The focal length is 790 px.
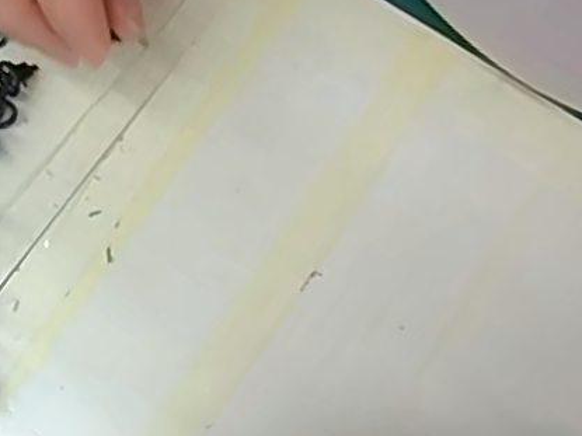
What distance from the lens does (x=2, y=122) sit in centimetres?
22.5

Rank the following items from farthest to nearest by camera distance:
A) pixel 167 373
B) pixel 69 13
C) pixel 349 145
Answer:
pixel 349 145 → pixel 167 373 → pixel 69 13

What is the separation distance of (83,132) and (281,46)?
6.5 centimetres

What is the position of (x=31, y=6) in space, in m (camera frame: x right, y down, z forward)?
(-0.066, -0.055, 0.198)

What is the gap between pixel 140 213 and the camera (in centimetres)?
22.8

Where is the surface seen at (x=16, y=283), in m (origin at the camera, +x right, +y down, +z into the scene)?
(-0.078, 0.018, 0.217)

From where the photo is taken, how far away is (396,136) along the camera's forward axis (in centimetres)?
24.7

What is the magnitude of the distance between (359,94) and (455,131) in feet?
0.10

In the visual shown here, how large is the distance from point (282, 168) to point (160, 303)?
53 millimetres

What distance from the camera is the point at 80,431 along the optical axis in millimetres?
211

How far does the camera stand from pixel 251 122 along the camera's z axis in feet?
0.79

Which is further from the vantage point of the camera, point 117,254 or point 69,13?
point 117,254

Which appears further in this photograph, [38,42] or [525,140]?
[525,140]

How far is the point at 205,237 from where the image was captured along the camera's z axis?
0.756 ft

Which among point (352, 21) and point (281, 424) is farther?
point (352, 21)

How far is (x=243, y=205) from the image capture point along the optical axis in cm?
23.4

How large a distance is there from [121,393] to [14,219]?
60 mm

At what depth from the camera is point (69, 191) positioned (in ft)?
0.74

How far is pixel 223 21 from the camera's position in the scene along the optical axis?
0.817 feet

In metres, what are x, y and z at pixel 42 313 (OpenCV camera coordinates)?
(-0.070, 0.027, 0.217)

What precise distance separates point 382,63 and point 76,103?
9.0cm

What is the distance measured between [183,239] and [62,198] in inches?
1.47

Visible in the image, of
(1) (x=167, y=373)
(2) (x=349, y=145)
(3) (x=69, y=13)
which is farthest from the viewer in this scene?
(2) (x=349, y=145)
